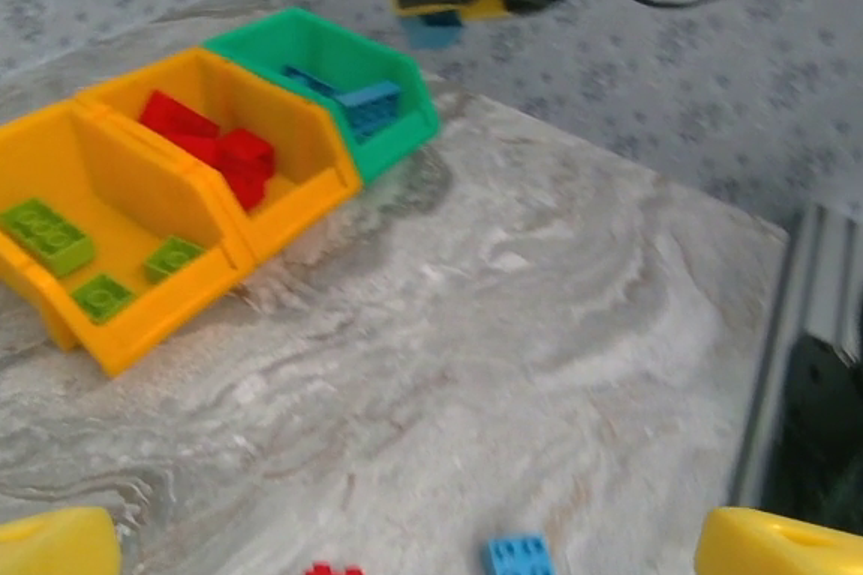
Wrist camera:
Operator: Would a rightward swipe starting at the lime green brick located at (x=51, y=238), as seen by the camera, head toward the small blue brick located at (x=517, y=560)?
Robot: Yes.
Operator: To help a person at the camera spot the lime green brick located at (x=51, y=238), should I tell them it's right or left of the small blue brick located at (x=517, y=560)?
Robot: Left.
